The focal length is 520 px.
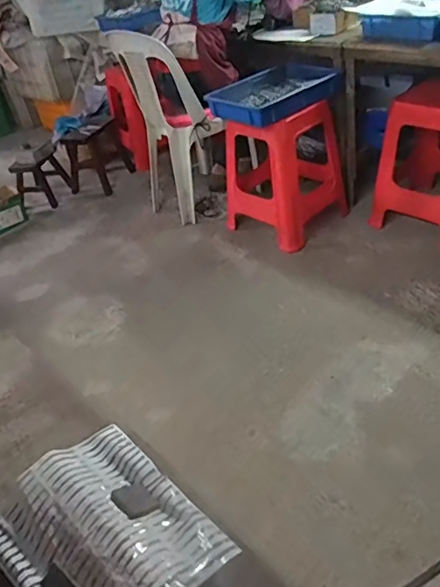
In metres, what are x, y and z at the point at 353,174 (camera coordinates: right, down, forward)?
(0.491, -0.438, 1.868)

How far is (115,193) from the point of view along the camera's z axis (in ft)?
7.702

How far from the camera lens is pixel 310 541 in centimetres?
106.1

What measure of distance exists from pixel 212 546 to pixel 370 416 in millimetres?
485

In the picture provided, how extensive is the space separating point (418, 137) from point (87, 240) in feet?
4.284

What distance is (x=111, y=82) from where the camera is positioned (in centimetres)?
234.9

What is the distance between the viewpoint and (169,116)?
1855mm

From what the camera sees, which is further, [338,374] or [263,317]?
[263,317]

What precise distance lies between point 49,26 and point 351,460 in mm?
2323

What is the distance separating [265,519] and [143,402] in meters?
0.396

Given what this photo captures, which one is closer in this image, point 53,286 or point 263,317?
point 263,317

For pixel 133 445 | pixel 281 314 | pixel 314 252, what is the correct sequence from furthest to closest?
pixel 314 252
pixel 281 314
pixel 133 445

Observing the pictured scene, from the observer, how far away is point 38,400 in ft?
4.725

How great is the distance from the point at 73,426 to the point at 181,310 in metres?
0.487

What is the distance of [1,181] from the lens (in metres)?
2.565

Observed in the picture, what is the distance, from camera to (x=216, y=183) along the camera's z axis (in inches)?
83.38

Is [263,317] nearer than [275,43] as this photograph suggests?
Yes

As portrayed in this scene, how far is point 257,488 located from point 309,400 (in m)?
0.270

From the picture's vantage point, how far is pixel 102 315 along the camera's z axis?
1.703 meters

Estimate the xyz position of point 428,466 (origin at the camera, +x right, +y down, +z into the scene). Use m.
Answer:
(0.449, 0.370, 1.151)

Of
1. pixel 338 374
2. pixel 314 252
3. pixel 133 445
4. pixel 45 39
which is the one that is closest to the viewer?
pixel 133 445

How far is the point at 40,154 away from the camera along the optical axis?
220.3 centimetres

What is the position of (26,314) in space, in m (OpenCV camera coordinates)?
(-0.631, 0.065, 1.709)
